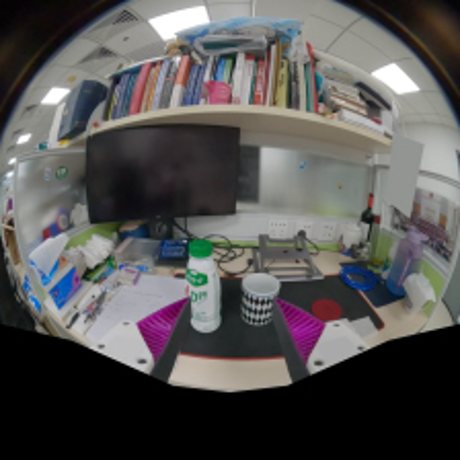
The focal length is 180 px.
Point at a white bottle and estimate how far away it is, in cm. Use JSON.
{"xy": [204, 290], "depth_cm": 28.5}
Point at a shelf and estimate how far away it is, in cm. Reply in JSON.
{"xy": [226, 120], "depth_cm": 48.1}
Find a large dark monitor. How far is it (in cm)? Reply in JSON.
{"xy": [163, 175], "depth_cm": 54.5}
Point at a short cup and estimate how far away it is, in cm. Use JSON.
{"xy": [259, 300], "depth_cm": 32.9}
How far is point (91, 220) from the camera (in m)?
0.502
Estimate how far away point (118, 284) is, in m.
0.432
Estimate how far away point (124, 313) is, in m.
0.337
